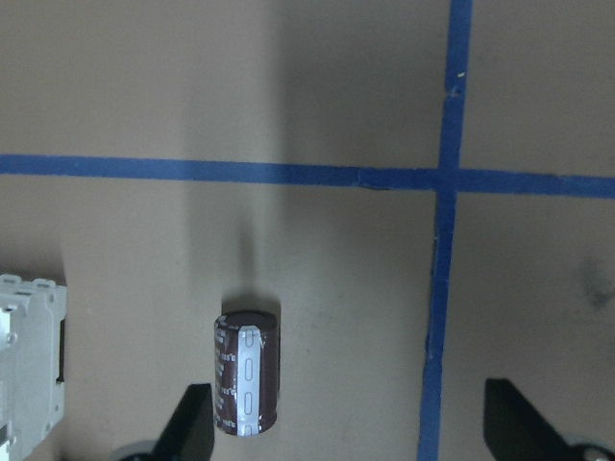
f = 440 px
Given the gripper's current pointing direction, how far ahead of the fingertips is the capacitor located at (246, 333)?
Only counting the approach direction, the capacitor is forward of the fingertip plane by 41 mm.
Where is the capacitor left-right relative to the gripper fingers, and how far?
Measured sideways from the fingers, the position of the capacitor is 41 mm left.
